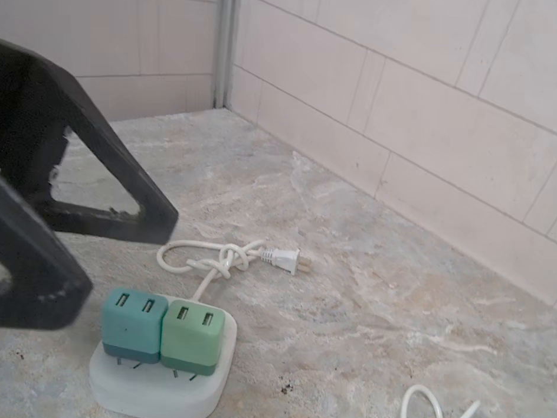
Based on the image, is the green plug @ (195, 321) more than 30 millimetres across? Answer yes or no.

Yes

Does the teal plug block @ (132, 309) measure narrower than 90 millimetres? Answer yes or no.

Yes

